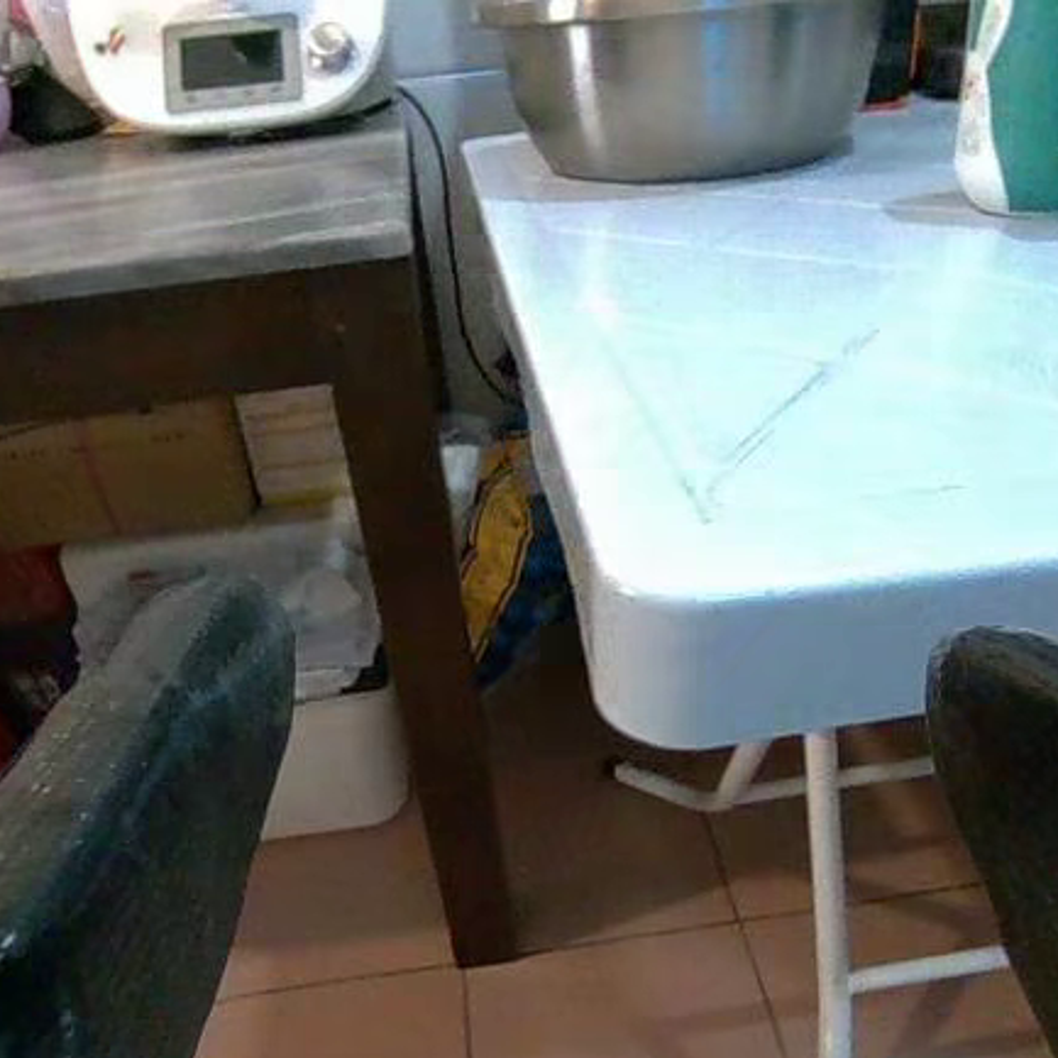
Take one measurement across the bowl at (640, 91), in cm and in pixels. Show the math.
Actual size ≈ 22.0 cm
Edges: (514, 91), (866, 91)
Size in pixels = 866 - 514 = 352 px
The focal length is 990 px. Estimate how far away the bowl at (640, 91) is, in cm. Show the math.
Depth = focal length · actual size / size in pixels = 990 · 22.0 / 352 = 61.9 cm
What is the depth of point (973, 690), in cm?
9.2
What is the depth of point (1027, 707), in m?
0.083
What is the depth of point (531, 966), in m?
0.975
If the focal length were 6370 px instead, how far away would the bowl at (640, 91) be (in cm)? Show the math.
Depth = focal length · actual size / size in pixels = 6370 · 22.0 / 352 = 398.1 cm
